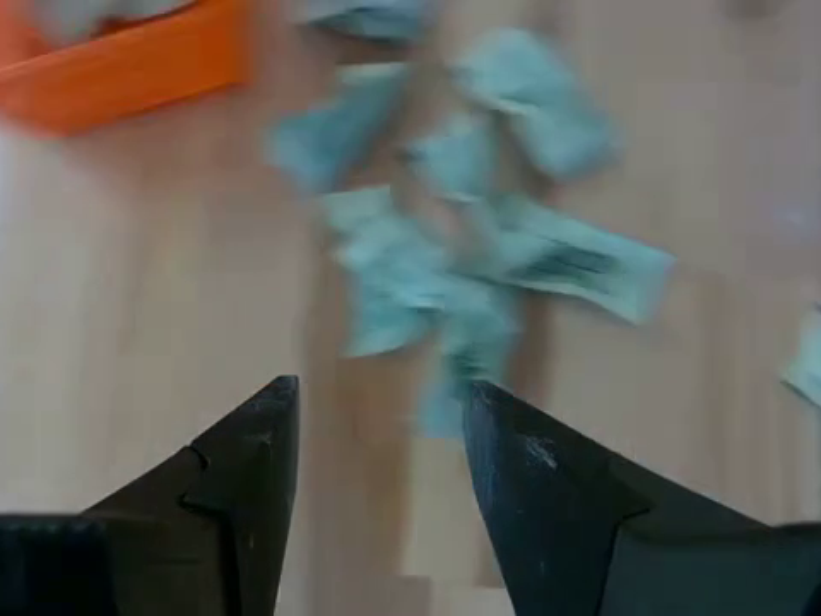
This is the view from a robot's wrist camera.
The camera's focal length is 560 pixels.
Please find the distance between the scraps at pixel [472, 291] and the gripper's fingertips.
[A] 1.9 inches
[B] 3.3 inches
B
